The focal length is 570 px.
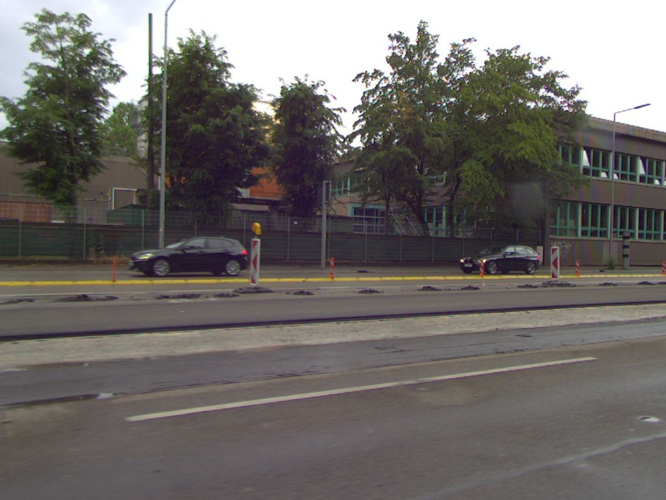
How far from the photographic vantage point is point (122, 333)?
8.12 meters

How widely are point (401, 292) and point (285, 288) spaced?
310 cm

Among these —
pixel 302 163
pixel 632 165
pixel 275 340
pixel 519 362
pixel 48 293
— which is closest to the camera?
pixel 519 362

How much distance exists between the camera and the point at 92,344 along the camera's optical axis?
738 centimetres

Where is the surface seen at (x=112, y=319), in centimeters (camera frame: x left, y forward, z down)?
(346, 877, 105)

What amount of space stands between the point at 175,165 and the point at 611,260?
114 ft

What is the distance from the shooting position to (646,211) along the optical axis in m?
49.3

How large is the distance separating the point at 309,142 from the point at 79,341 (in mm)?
24234

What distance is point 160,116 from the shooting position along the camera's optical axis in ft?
74.7

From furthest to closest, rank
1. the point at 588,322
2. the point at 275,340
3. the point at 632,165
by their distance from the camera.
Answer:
the point at 632,165, the point at 588,322, the point at 275,340

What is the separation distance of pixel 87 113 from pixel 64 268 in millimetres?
8783

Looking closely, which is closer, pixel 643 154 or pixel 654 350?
pixel 654 350

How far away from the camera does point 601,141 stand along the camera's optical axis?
44.1m

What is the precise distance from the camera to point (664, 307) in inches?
561

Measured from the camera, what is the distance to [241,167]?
90.2 feet

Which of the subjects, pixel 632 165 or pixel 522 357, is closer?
pixel 522 357

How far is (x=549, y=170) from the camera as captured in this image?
123 ft

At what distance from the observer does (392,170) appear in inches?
1303

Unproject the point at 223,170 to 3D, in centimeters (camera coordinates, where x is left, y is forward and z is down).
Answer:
(533, 2739, -369)

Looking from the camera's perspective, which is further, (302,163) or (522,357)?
(302,163)

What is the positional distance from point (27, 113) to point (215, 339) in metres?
21.0

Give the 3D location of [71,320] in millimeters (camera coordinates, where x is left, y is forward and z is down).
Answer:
(4019, 8556, 1033)

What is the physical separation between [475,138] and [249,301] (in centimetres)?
2509
